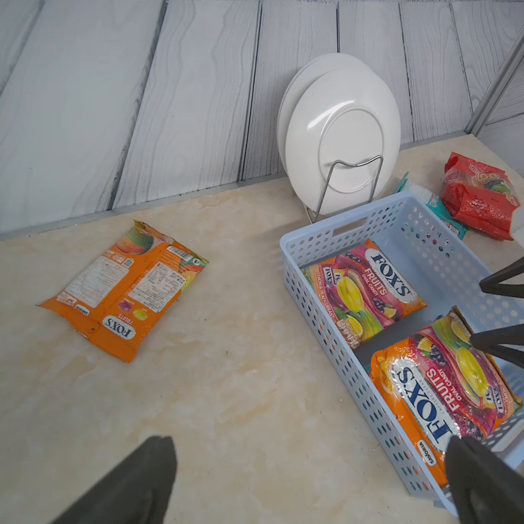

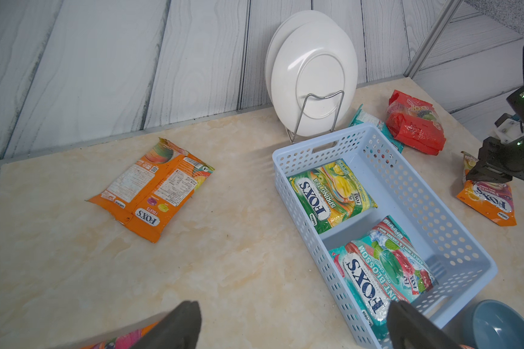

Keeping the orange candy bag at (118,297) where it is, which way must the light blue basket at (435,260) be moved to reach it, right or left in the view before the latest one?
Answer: Left.
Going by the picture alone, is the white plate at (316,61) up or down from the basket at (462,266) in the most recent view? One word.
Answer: Up.
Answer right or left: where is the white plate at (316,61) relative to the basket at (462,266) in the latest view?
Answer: Left.
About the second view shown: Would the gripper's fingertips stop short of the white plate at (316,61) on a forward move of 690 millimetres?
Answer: No.
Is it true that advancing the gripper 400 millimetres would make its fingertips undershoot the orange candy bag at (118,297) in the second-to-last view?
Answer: No.
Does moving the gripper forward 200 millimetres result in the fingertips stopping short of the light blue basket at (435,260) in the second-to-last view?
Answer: Yes.
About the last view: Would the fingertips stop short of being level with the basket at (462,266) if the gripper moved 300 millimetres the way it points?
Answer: No.
